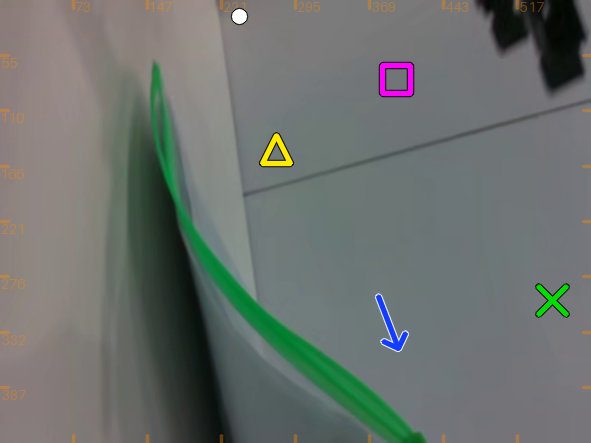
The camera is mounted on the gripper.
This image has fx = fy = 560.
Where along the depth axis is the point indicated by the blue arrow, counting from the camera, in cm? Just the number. 47
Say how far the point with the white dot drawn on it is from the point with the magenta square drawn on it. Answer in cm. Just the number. 21
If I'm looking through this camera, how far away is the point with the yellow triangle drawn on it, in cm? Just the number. 57
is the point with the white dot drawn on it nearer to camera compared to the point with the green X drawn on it no
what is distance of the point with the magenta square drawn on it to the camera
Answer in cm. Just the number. 55
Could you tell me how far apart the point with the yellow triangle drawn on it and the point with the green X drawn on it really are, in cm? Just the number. 29
